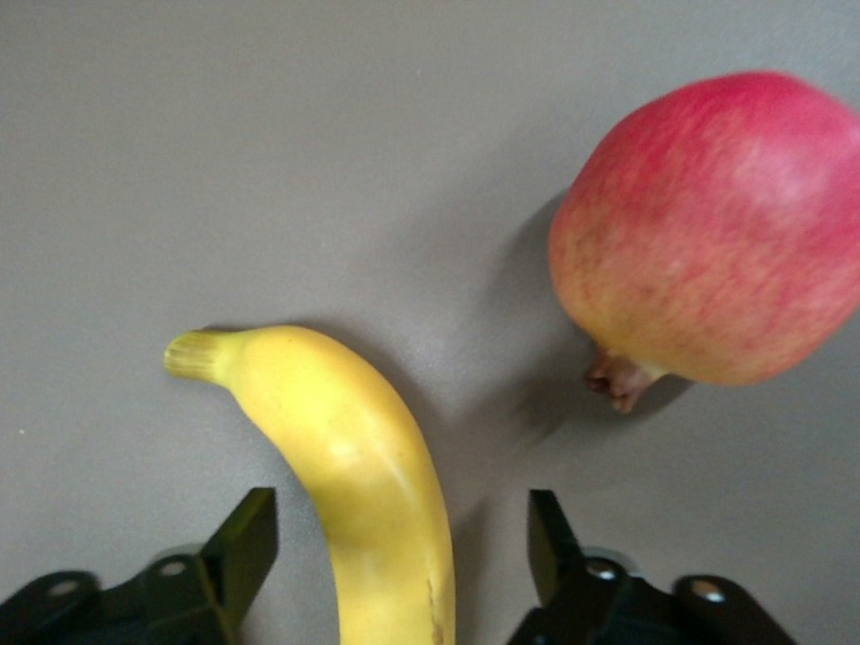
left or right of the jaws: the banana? left
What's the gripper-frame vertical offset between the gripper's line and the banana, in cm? 3.4 centimeters up
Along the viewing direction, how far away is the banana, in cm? around 15.0 centimeters
